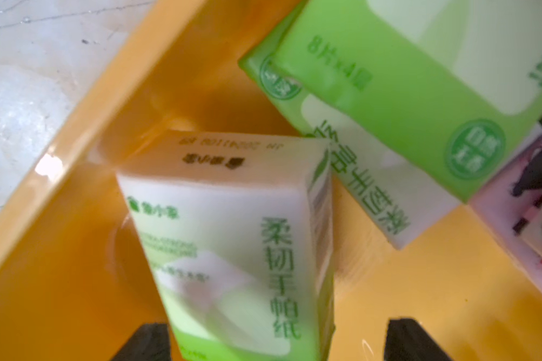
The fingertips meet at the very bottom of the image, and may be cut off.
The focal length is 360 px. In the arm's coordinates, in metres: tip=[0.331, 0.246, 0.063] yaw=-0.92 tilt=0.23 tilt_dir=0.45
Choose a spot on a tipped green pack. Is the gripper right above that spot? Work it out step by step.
Tipped green pack: pixel (245, 269)
Going straight down, the gripper lands at: (273, 336)
Offset right in the image: about -0.007 m
Offset up in the image: about 0.020 m
Image right, in the arm's axes = (cos(yaw), sin(yaw)) = (cos(-0.92), sin(-0.92)) = (0.606, -0.796)
Image up, in the arm's axes = (-sin(yaw), cos(yaw)) = (0.796, 0.606)
Move = offset right * image right + offset up * image up = -0.007 * (0.606, -0.796) + 0.020 * (0.796, 0.606) = (0.012, 0.018) m
New position = tip + move = (0.331, 0.246) + (0.012, 0.018) = (0.343, 0.264) m
Length of the move = sqrt(0.012^2 + 0.018^2) = 0.022 m
Lined up (within 0.02 m)? 0.022 >= 0.02, so no
